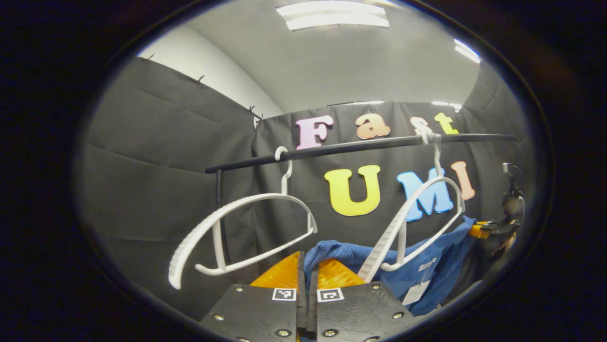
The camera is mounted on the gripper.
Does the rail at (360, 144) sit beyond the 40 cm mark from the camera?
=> nope
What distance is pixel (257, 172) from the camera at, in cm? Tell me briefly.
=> Along the camera's viewing axis, pixel (257, 172) is 105.1 cm out.
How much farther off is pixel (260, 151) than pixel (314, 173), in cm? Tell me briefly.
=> Measured from the camera, pixel (260, 151) sits behind pixel (314, 173) by 15.4 cm.
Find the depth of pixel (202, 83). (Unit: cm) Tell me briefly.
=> The z-distance from the camera to pixel (202, 83) is 73.5 cm.
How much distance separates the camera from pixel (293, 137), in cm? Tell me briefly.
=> Pixel (293, 137) lies at roughly 110.3 cm from the camera.
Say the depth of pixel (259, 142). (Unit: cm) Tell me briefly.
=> In this image, the depth of pixel (259, 142) is roughly 114.7 cm.
